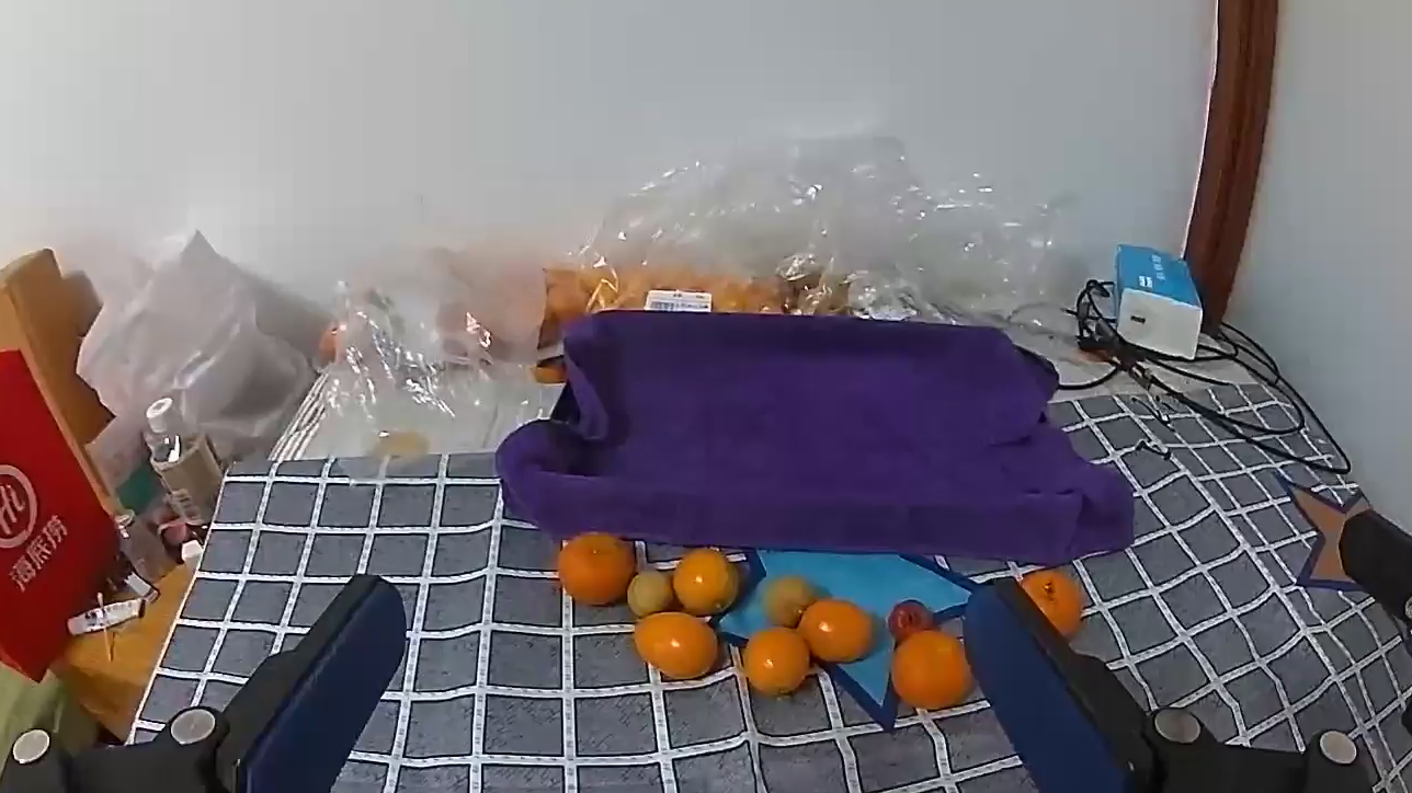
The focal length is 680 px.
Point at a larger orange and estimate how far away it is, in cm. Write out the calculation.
Position in the image: (595, 565)
Edges: (557, 569), (635, 569)
Apparent size = 635 - 557 = 78 px
True size: about 4.0 cm
Depth = focal length * true size / apparent size = 680 * 4.0 / 78 = 34.9 cm
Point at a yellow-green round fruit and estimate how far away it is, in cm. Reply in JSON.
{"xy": [650, 589], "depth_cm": 33.1}
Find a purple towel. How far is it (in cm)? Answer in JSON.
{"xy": [736, 432], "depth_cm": 45.6}
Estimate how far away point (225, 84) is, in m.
0.526
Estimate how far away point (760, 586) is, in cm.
35.1
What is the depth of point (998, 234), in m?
0.568
